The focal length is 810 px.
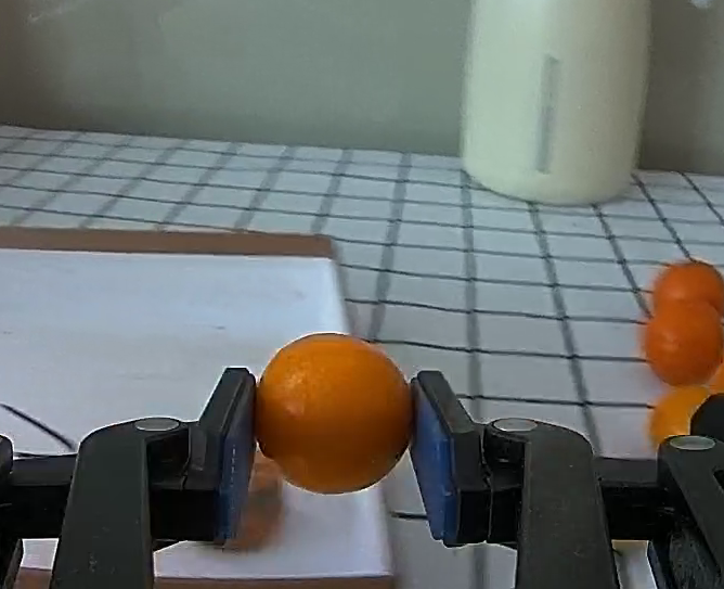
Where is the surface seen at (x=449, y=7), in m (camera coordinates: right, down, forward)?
(0.074, -0.239, 0.647)

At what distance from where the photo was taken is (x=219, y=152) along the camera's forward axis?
2.132ft

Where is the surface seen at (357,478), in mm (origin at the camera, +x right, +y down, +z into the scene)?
(-1, 33, 141)

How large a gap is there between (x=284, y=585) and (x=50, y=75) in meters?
0.654

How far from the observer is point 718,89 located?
0.647 meters

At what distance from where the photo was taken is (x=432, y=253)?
1.576 ft

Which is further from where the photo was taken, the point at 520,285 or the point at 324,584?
the point at 520,285

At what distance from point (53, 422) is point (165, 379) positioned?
0.053m

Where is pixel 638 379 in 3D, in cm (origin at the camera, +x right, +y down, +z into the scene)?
(12.7, 4.1, 35.7)

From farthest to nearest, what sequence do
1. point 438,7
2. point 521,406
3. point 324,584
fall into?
point 438,7
point 521,406
point 324,584

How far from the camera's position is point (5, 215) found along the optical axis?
1.635 feet

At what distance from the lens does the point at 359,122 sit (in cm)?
69.5

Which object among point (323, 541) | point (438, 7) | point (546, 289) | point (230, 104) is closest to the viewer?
point (323, 541)

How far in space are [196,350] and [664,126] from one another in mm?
489

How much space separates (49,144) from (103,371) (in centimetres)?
37.9

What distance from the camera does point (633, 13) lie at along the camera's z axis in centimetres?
52.3

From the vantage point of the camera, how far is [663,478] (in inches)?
3.68

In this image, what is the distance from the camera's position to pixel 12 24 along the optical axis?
69.1cm

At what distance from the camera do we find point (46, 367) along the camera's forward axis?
0.332m

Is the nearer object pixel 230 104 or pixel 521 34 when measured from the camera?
pixel 521 34

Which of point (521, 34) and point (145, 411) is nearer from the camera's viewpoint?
point (145, 411)

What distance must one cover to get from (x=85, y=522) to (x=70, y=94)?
71.1cm

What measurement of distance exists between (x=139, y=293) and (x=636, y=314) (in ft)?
0.838
